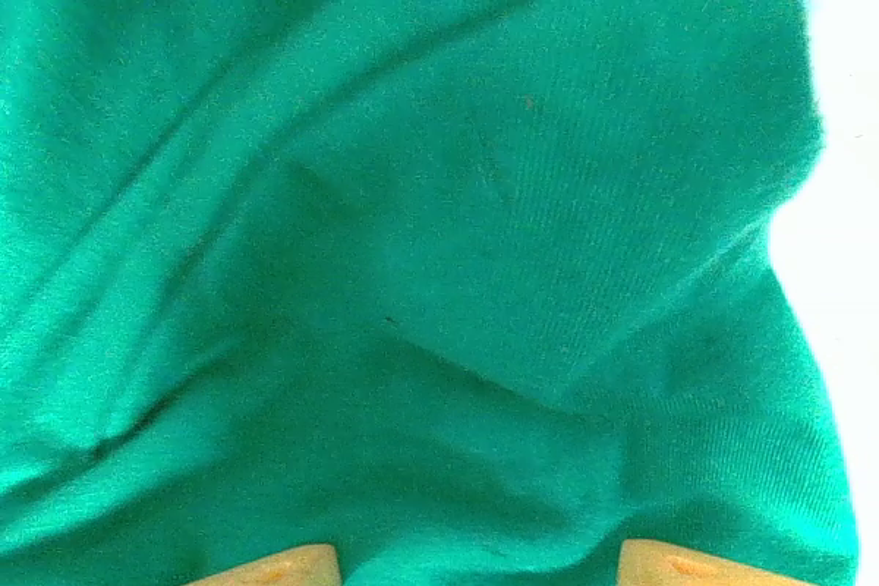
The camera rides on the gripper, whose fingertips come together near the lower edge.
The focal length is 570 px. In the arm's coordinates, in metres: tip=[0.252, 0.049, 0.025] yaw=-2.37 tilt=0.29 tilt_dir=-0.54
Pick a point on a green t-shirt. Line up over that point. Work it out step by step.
Green t-shirt: at (396, 282)
Where the gripper would land: (480, 565)
Gap right in the picture ≈ -0.013 m
Gap up in the picture ≈ 0.046 m
Picture right, in the arm's axes = (cos(yaw), sin(yaw)) = (cos(-2.37), sin(-2.37)) = (-0.717, -0.697)
Picture up, in the arm's axes = (-sin(yaw), cos(yaw)) = (0.697, -0.717)
Move = gap right · picture right + gap up · picture up = -0.013 · (-0.717, -0.697) + 0.046 · (0.697, -0.717) = (0.041, -0.024) m
Goal = tip + move = (0.252, 0.049) + (0.041, -0.024) = (0.293, 0.025) m
Length of the move = √(0.041² + (-0.024)²) = 0.048 m
Lined up before the move (within 0.02 m)? 0.048 ≥ 0.02, so no
